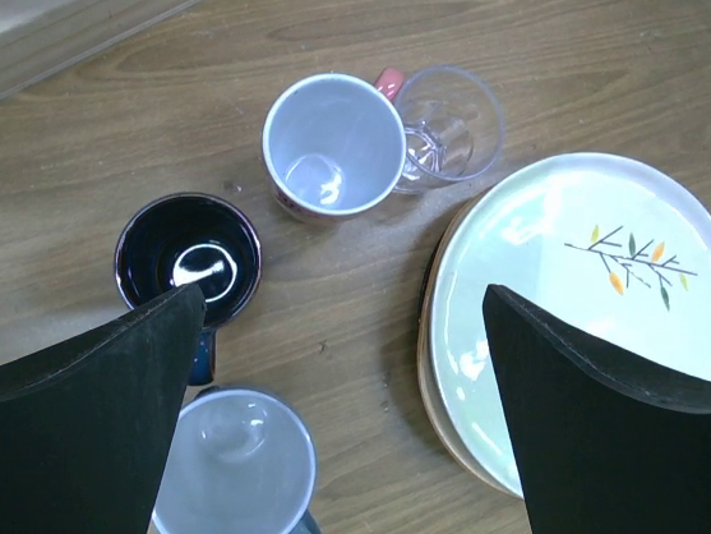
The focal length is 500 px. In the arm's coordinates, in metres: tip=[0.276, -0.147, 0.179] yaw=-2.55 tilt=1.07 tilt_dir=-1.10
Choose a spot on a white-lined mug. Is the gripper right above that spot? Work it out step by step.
White-lined mug: at (332, 144)
Going straight down, the gripper lands at: (294, 311)
Offset right in the image: about 0.018 m
Offset up in the image: about 0.098 m
Image right, in the arm's axes = (cos(yaw), sin(yaw)) = (cos(-2.55), sin(-2.55)) = (-0.830, -0.558)
Image up, in the arm's axes = (-sin(yaw), cos(yaw)) = (0.558, -0.830)
Move = offset right * image right + offset up * image up = 0.018 * (-0.830, -0.558) + 0.098 * (0.558, -0.830) = (0.040, -0.091) m
New position = tip + move = (0.276, -0.147) + (0.040, -0.091) = (0.316, -0.238) m
Length of the move = sqrt(0.040^2 + (-0.091)^2) = 0.099 m
Lined up (within 0.02 m)? 0.099 >= 0.02, so no
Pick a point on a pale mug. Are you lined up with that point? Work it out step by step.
Pale mug: at (235, 464)
Going straight down, the gripper lands at: (294, 311)
Offset right in the image: about -0.031 m
Offset up in the image: about -0.084 m
Image right, in the arm's axes = (cos(yaw), sin(yaw)) = (cos(-2.55), sin(-2.55)) = (-0.830, -0.558)
Image up, in the arm's axes = (-sin(yaw), cos(yaw)) = (0.558, -0.830)
Move = offset right * image right + offset up * image up = -0.031 * (-0.830, -0.558) + (-0.084) * (0.558, -0.830) = (-0.021, 0.087) m
New position = tip + move = (0.276, -0.147) + (-0.021, 0.087) = (0.255, -0.060) m
Length of the move = sqrt((-0.021)^2 + 0.087^2) = 0.089 m
Lined up (within 0.02 m)? 0.089 >= 0.02, so no
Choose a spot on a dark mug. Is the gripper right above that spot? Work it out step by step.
Dark mug: at (192, 266)
Going straight down, the gripper lands at: (294, 311)
Offset right in the image: about -0.060 m
Offset up in the image: about 0.024 m
Image right, in the arm's axes = (cos(yaw), sin(yaw)) = (cos(-2.55), sin(-2.55)) = (-0.830, -0.558)
Image up, in the arm's axes = (-sin(yaw), cos(yaw)) = (0.558, -0.830)
Move = offset right * image right + offset up * image up = -0.060 * (-0.830, -0.558) + 0.024 * (0.558, -0.830) = (0.063, 0.014) m
New position = tip + move = (0.276, -0.147) + (0.063, 0.014) = (0.339, -0.133) m
Length of the move = sqrt(0.063^2 + 0.014^2) = 0.065 m
Lined up (within 0.02 m)? 0.065 >= 0.02, so no
